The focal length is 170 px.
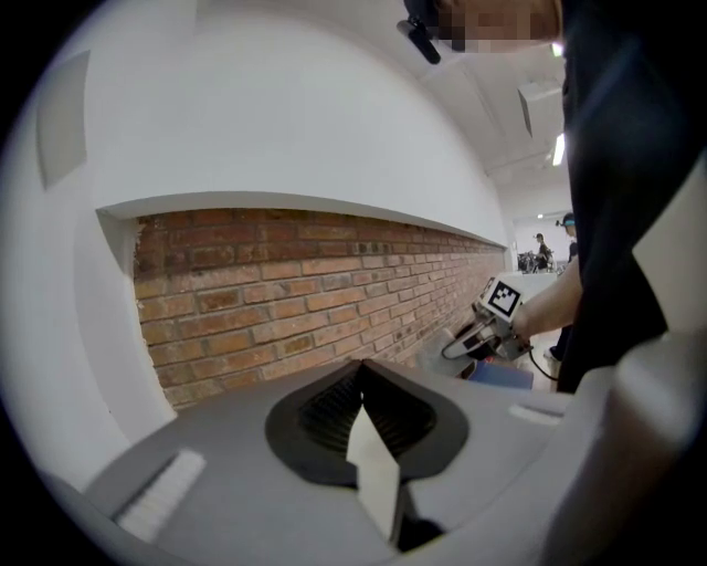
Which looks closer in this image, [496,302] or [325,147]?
[496,302]

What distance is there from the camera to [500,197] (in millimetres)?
2907

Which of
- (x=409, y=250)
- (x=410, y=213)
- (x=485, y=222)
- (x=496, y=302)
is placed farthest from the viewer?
(x=485, y=222)

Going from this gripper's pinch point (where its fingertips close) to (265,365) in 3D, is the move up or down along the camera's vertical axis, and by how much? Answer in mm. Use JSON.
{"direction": "down", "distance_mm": 191}

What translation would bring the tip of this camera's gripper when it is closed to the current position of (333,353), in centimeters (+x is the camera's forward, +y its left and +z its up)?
(44.4, 8.6, -19.7)

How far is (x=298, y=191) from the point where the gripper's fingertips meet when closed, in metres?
0.391

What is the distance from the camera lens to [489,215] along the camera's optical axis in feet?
5.801

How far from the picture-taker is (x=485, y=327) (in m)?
0.265

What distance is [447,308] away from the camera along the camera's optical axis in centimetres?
108.9

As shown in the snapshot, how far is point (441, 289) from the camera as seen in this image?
1032mm

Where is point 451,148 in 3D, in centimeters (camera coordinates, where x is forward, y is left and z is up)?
(107.6, -81.8, 114.0)

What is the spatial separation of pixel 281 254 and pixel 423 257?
76.6 centimetres

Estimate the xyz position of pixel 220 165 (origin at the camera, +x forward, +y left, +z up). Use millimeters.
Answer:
(249, 284, 246)

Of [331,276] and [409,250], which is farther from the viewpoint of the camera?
[409,250]

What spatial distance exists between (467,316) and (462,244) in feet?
2.165

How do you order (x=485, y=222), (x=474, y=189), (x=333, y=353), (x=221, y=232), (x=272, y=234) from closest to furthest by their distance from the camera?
(x=221, y=232)
(x=272, y=234)
(x=333, y=353)
(x=474, y=189)
(x=485, y=222)

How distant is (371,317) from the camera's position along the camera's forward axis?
666 millimetres

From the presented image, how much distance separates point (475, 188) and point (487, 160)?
6.009 feet

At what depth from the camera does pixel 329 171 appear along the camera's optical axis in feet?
1.332

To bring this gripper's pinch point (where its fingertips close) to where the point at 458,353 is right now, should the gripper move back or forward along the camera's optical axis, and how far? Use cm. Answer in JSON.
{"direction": "forward", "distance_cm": 17.9}

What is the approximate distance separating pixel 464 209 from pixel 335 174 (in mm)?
1105

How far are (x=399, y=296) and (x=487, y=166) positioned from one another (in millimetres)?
3359

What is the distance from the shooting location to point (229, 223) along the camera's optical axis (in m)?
0.384

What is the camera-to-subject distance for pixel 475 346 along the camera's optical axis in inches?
10.68

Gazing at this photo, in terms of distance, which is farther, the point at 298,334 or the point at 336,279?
the point at 336,279

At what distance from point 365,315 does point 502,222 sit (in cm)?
389.3

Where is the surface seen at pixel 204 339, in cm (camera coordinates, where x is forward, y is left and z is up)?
(33.4, 39.4, -15.2)
